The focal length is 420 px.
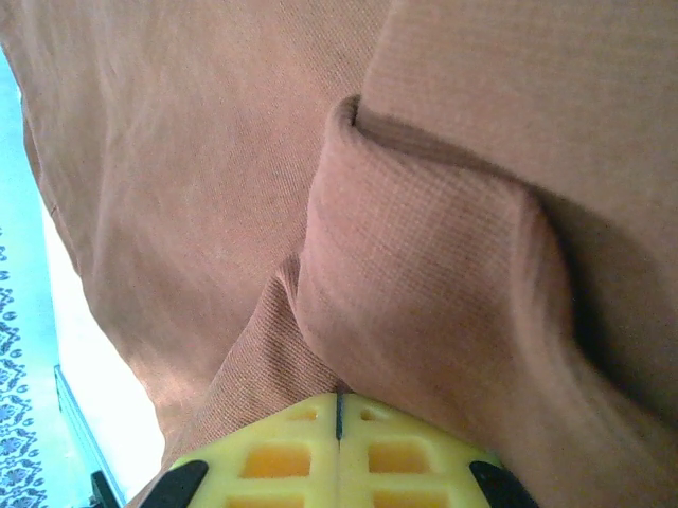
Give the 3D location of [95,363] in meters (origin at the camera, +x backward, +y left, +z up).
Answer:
(-0.406, 0.239, -0.103)

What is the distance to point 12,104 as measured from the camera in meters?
0.484

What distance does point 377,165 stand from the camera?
0.081 m

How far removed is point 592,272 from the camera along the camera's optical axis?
0.071 m

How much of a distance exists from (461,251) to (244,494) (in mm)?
53

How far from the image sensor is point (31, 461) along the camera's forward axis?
63.5cm

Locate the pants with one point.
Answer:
(424, 266)

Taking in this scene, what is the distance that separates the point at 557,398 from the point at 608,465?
0.48 inches

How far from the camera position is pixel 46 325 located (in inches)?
23.00

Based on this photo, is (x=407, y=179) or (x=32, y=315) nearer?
(x=407, y=179)

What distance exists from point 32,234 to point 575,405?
648 mm

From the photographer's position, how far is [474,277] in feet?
0.253

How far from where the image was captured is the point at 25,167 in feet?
1.677

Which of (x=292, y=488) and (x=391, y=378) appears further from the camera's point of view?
(x=391, y=378)

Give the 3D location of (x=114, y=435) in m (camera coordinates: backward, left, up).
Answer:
(-0.398, 0.216, -0.171)

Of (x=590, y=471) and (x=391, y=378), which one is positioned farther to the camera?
(x=391, y=378)

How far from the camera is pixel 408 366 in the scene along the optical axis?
8.8 centimetres

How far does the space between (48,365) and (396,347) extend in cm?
69.2
